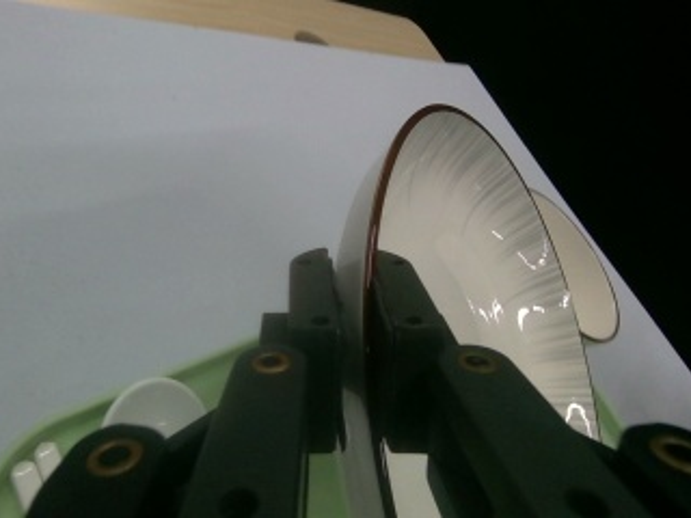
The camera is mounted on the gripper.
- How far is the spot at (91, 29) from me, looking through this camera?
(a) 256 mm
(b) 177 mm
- (a) 256 mm
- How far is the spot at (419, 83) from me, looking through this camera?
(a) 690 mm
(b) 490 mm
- (b) 490 mm
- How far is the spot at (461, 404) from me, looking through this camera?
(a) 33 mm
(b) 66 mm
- (b) 66 mm
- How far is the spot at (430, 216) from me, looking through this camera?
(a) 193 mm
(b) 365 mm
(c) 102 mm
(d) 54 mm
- (a) 193 mm
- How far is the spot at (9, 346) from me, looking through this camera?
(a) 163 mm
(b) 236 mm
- (a) 163 mm
